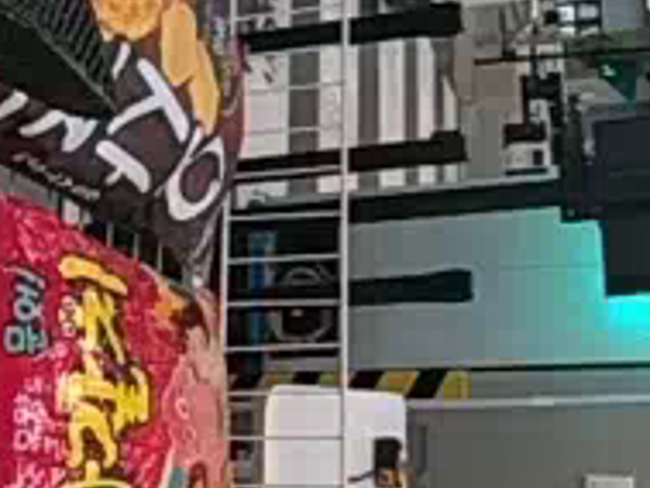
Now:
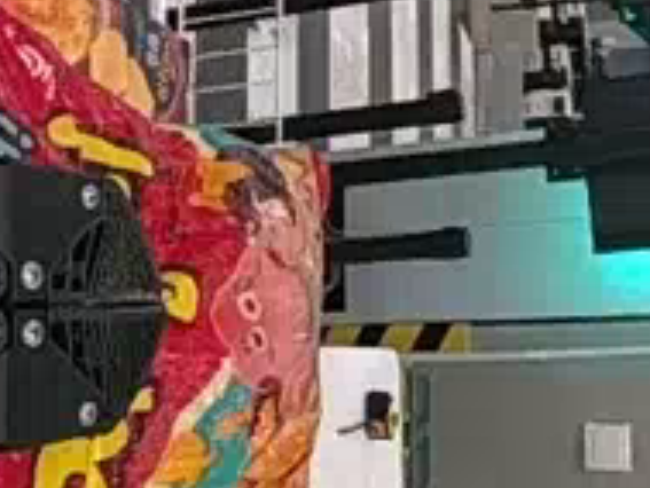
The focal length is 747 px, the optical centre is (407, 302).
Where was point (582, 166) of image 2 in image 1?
[599, 207]
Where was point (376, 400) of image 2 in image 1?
[385, 447]
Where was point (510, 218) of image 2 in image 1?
[517, 261]
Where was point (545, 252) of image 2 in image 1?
[545, 298]
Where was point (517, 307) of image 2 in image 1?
[516, 354]
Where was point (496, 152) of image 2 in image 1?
[507, 192]
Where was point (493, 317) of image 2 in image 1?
[495, 363]
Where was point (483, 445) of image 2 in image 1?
out of view
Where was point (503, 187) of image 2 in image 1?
[512, 228]
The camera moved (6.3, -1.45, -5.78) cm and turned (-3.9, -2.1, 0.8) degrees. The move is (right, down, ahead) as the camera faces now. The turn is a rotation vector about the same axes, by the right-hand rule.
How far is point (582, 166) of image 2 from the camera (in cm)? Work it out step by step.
Same point in image 1: (599, 207)
Lens distortion: small
Without the rotation = (599, 207) rotated by (3.9, 2.1, -0.8) degrees = (629, 151)
Parallax in x = 629 − 582 = 47 px
Pixels from centre = 629 − 407 = 222 px
Depth = (focal length × move right − pixels from centre × move ahead) / parallax = (747 × 6.3 − 222 × (-5.78)) / 47 = (4706.1 − (-1283.16)) / 47 = 5989.26 / 47 = 127.4 cm
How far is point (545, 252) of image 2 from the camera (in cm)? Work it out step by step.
Same point in image 1: (545, 298)
Lens distortion: small
Without the rotation = (545, 298) rotated by (3.9, 2.1, -0.8) degrees = (574, 245)
Parallax in x = 574 − 545 = 29 px
Pixels from centre = 574 − 407 = 167 px
Depth = (focal length × move right − pixels from centre × move ahead) / parallax = (747 × 6.3 − 167 × (-5.78)) / 29 = (4706.1 − (-965.26)) / 29 = 5671.36 / 29 = 195.6 cm
